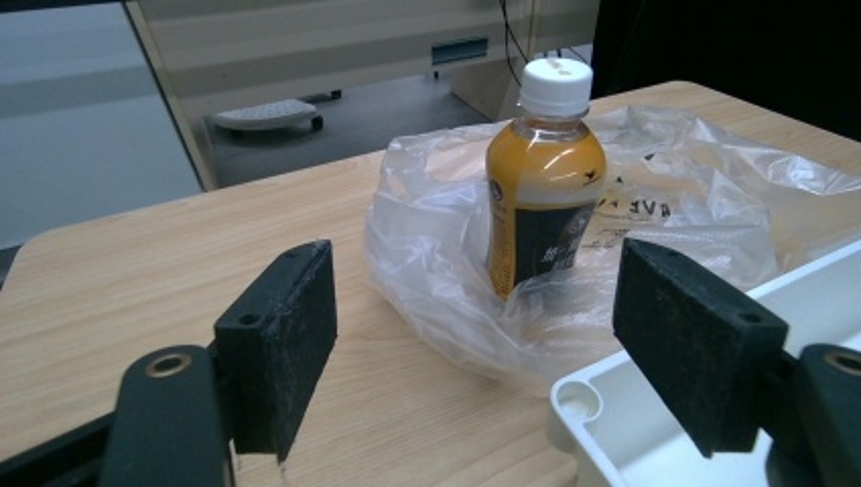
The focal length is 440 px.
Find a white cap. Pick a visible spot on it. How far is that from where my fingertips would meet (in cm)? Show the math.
Where the fingertips would meet: pixel (471, 268), depth ≈ 11.2 cm
White cap: pixel (557, 76), depth ≈ 18.3 cm
Forward = object depth - fingertip depth = 18.3 - 11.2 = 7.1 cm
Right of the fingertips ≈ 4.3 cm
Down from the fingertips ≈ -7.6 cm
Distance = sqrt(forward^2 + right^2 + down^2) = sqrt(7.1^2 + 4.3^2 + (-7.6)^2) = 11.3 cm
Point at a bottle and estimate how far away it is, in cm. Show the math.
Location: (545, 153)
Edges: (488, 179), (602, 176)
Apparent size = sqrt((602 - 488)^2 + (179 - 176)^2) = 114 px
True size ≈ 5.2 cm
Depth = focal length * true size / apparent size = 440 * 5.2 / 114 = 20.1 cm
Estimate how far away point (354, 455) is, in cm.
22.7
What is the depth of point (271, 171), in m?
1.611
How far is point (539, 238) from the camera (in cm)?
21.8
